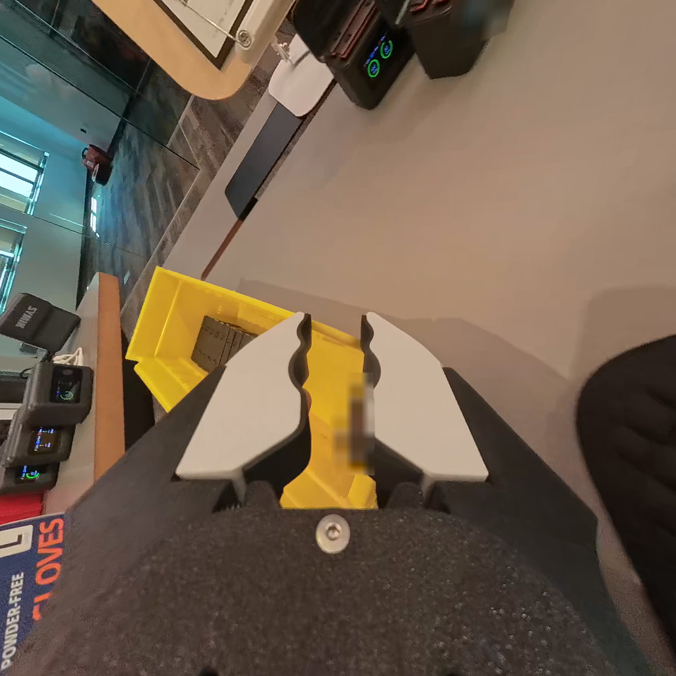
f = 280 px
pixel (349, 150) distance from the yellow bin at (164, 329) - 28.4 centimetres
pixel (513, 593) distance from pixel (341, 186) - 33.0 centimetres
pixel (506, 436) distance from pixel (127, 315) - 354.4 centimetres
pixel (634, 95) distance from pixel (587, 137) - 2.7 centimetres
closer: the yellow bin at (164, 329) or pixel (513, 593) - pixel (513, 593)
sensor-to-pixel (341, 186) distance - 30.4 centimetres
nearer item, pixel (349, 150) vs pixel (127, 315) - pixel (349, 150)
